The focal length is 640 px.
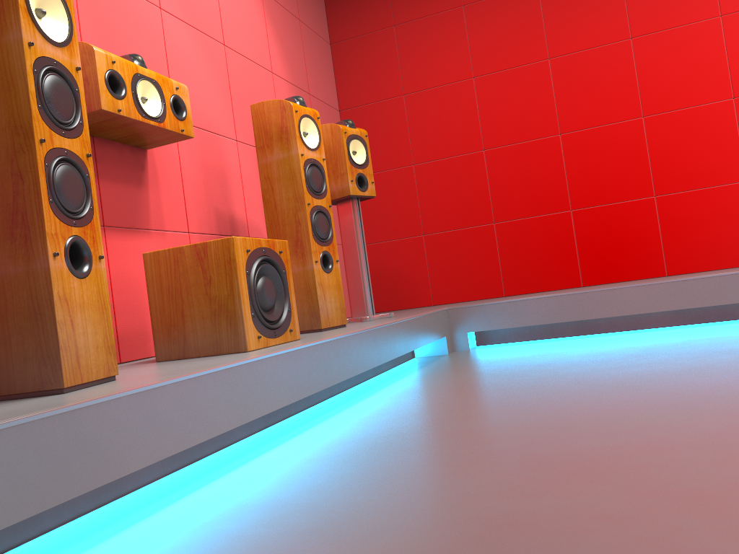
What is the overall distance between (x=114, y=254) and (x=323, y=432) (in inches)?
42.7

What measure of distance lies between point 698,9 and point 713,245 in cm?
143

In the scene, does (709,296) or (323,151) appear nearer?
(323,151)

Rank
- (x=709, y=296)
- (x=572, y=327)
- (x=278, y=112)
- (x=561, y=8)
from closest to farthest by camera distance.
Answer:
(x=278, y=112)
(x=709, y=296)
(x=572, y=327)
(x=561, y=8)

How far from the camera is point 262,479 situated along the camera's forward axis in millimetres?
1412

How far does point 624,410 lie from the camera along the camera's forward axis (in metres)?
1.61

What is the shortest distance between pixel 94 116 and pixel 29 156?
810 millimetres

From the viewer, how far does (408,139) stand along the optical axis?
4506mm

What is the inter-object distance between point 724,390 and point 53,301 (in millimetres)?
1650

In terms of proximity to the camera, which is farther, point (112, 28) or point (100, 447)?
point (112, 28)

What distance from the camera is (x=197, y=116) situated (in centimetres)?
296

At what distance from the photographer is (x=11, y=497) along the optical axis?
3.16 ft

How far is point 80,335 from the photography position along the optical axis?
143 centimetres

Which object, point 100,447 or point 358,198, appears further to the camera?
point 358,198

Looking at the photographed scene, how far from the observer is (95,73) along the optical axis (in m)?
2.06

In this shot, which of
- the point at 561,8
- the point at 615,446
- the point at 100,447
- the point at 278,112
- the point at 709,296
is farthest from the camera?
the point at 561,8

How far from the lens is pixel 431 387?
242 cm

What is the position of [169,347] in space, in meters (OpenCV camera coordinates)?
(-0.64, 0.23, 2.06)

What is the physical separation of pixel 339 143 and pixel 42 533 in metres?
2.39

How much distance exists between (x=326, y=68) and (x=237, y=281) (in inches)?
118

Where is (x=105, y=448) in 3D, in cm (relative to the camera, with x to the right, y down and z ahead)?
(-47, 31, 115)

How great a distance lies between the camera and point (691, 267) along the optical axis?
12.8 feet

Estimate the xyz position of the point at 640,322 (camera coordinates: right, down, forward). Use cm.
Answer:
(146, 24, 345)
